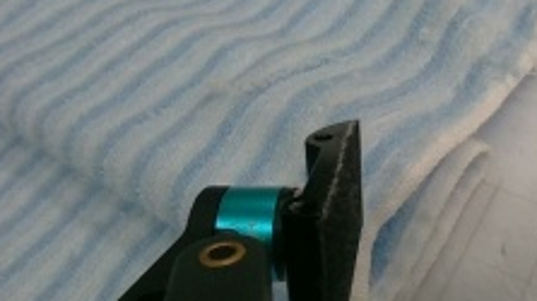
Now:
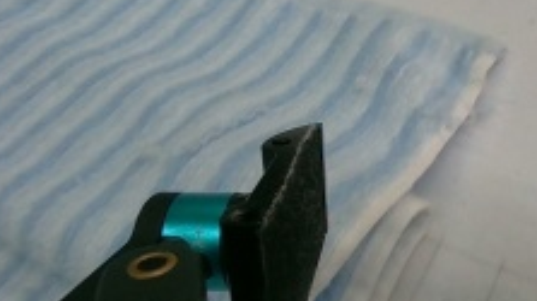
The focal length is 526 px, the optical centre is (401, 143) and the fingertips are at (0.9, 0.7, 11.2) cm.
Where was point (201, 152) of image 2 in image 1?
[269, 90]
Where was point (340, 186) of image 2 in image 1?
[408, 123]
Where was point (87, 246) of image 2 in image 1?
[160, 171]
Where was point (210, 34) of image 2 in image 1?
out of view
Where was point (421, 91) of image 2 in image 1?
[486, 42]
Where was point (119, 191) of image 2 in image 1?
[189, 123]
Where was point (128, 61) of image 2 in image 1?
[200, 16]
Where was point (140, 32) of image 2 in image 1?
out of view
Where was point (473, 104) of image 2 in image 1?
out of view
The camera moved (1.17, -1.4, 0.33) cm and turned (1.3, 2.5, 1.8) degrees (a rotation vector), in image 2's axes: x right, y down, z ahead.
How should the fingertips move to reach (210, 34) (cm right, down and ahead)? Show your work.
In image 1: out of view, so can't triangulate
Estimated depth ≈ 22.8 cm
Right of the camera = (x − centre x) × depth ÷ focal length = (210 − 401) × 22.8 ÷ 526 = -8.3 cm
Down from the camera = (y − centre y) × depth ÷ focal length = (34 − 143) × 22.8 ÷ 526 = -4.7 cm
Offset = (right, down, depth) − fingertips = (-8.3, -4.7, 22.8) − (0.9, 0.7, 11.2) = (-9.2, -5.4, 11.6) cm
Between the fingers? no
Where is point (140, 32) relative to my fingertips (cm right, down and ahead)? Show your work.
In image 1: out of view, so can't triangulate
Estimated depth ≈ 23.2 cm
Right of the camera = (x − centre x) × depth ÷ focal length = (140 − 401) × 23.2 ÷ 526 = -11.5 cm
Down from the camera = (y − centre y) × depth ÷ focal length = (32 − 143) × 23.2 ÷ 526 = -4.9 cm
Offset = (right, down, depth) − fingertips = (-11.5, -4.9, 23.2) − (0.9, 0.7, 11.2) = (-12.4, -5.6, 12.0) cm
Between the fingers? no
